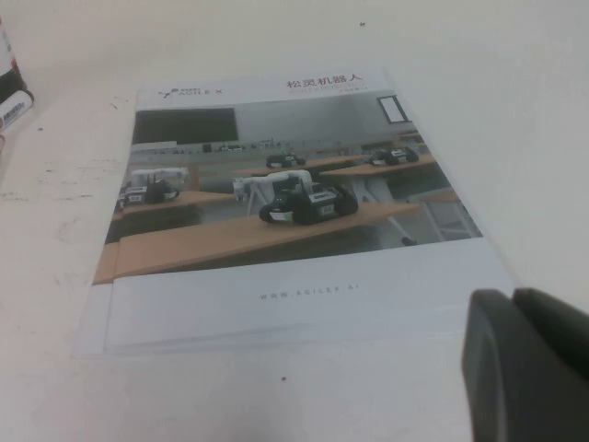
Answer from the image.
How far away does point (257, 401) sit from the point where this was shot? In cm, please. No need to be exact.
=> 25
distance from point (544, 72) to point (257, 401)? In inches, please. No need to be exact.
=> 15
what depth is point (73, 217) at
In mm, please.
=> 352
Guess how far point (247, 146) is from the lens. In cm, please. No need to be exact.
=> 41
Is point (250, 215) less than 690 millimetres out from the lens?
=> Yes
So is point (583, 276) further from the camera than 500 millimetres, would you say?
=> No
